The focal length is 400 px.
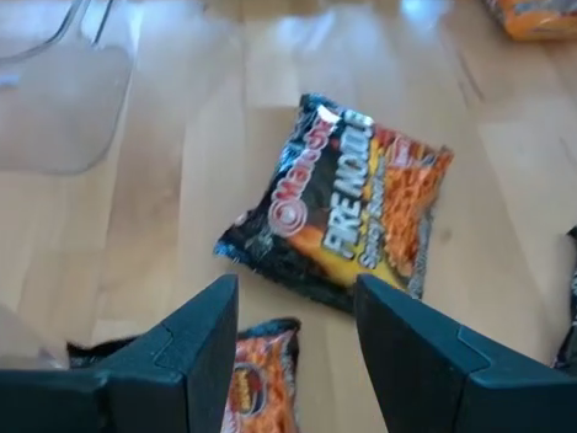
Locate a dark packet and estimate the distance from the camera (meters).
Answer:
(261, 375), 0.195 meters

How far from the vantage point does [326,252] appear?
0.760 feet

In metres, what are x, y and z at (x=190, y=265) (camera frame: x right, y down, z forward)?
(-0.064, 0.031, 0.254)

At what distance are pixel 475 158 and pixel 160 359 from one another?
1.030 ft

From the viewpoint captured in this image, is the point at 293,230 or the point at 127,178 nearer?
the point at 293,230

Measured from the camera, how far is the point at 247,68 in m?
0.347

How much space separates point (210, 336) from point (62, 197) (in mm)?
249

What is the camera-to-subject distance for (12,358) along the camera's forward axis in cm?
21.5

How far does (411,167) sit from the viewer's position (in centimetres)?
25.6

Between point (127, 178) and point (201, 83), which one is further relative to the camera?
point (201, 83)

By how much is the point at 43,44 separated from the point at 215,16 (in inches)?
6.28

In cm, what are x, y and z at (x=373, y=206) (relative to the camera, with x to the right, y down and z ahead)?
(5.0, -0.6, 24.1)

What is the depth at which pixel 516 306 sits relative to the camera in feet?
0.856

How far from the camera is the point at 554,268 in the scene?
27.7 cm

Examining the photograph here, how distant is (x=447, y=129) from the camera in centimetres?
33.1

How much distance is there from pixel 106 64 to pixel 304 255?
25.1 cm

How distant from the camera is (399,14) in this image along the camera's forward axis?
1.316 ft
